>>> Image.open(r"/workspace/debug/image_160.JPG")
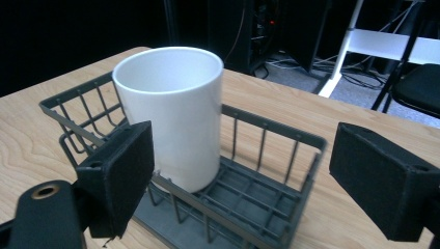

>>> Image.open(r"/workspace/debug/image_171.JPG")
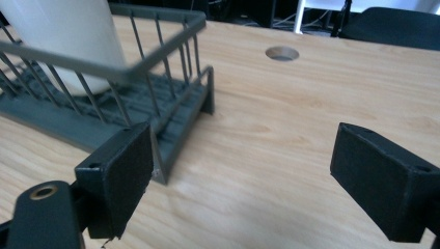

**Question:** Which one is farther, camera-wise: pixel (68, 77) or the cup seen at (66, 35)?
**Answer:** That would be pixel (68, 77).

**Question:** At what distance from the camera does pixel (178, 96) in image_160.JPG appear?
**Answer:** I'd say 12.4 centimeters.

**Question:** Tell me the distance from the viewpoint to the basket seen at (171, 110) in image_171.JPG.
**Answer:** The camera is 15.6 centimeters from the basket seen at (171, 110) in image_171.JPG.

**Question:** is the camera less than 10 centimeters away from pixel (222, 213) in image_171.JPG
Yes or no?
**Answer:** no

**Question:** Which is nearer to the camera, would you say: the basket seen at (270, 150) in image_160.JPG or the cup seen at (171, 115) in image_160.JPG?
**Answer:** The cup is closer to the camera.

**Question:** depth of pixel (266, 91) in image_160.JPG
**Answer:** About 41.7 centimeters from the camera.

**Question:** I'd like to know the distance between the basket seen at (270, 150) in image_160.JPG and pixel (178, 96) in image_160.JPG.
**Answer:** Around 20.0 centimeters.

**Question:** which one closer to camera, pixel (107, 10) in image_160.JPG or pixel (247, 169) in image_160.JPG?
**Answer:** Pixel (247, 169) in image_160.JPG is nearer the lens.

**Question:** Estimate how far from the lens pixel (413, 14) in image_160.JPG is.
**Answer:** Approximately 147.1 centimeters.

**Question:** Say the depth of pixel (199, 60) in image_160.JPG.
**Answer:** Estimated at 17.6 centimeters.

